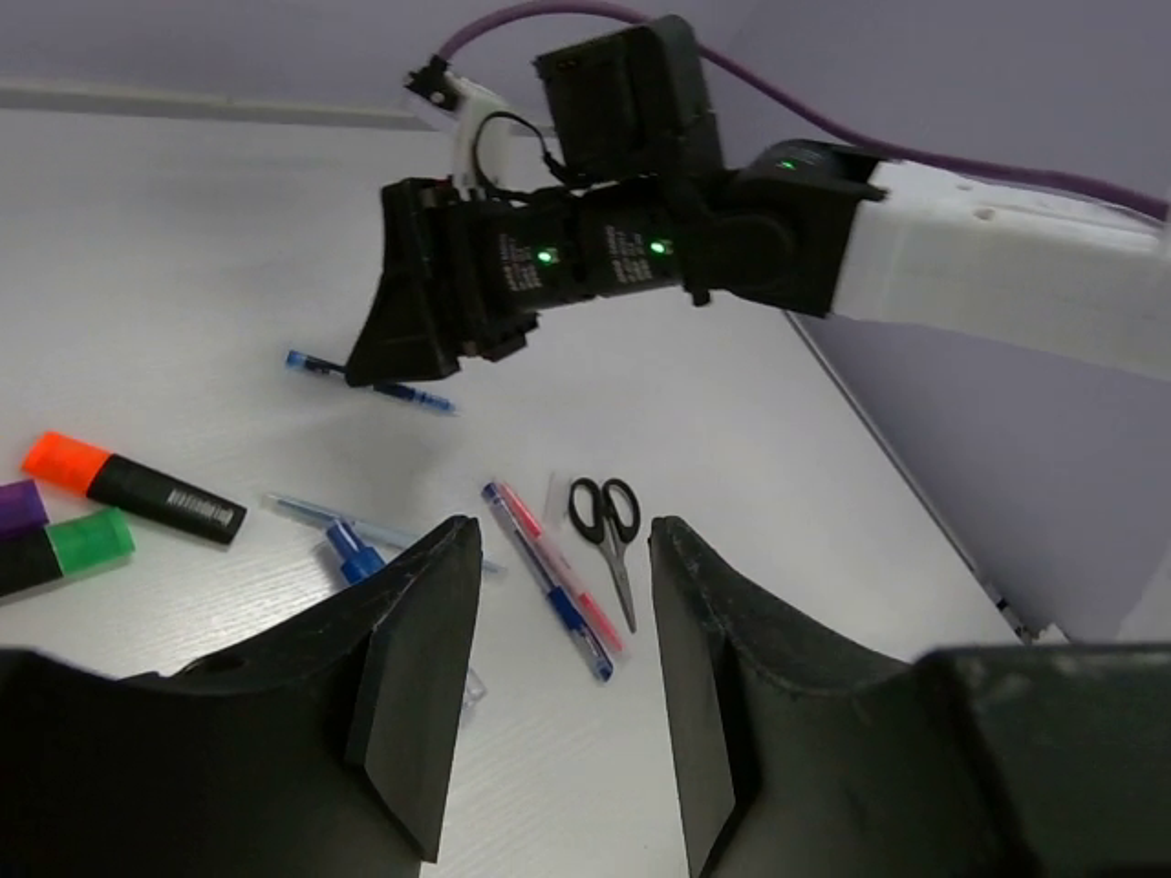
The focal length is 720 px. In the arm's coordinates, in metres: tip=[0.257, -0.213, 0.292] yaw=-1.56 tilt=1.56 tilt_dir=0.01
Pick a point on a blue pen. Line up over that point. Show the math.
Blue pen: at (427, 399)
Where the gripper would land: (315, 802)
Offset right in the picture ≈ 0.016 m
Offset up in the picture ≈ 0.261 m
Picture right, in the arm's axes = (cos(yaw), sin(yaw)) = (cos(-1.56), sin(-1.56)) = (0.011, -1.000)
Picture up, in the arm's axes = (-sin(yaw), cos(yaw)) = (1.000, 0.011)
Move = offset right · picture right + offset up · picture up = 0.016 · (0.011, -1.000) + 0.261 · (1.000, 0.011) = (0.261, -0.013) m
Target = tip + move = (0.257, -0.213) + (0.261, -0.013) = (0.518, -0.226) m
Length of the move = √(0.261² + (-0.013)²) = 0.261 m
Lined up before moving (within 0.02 m)? 0.261 ≥ 0.02, so no
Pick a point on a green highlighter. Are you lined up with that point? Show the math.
Green highlighter: at (64, 549)
Where the gripper would land: (315, 802)
Offset right in the picture ≈ -0.142 m
Offset up in the picture ≈ 0.094 m
Picture right, in the arm's axes = (cos(yaw), sin(yaw)) = (cos(-1.56), sin(-1.56)) = (0.011, -1.000)
Picture up, in the arm's axes = (-sin(yaw), cos(yaw)) = (1.000, 0.011)
Move = offset right · picture right + offset up · picture up = -0.142 · (0.011, -1.000) + 0.094 · (1.000, 0.011) = (0.092, 0.143) m
Target = tip + move = (0.257, -0.213) + (0.092, 0.143) = (0.349, -0.070) m
Length of the move = √(0.092² + 0.143²) = 0.170 m
Lined up (within 0.02 m)? 0.170 ≥ 0.02, so no
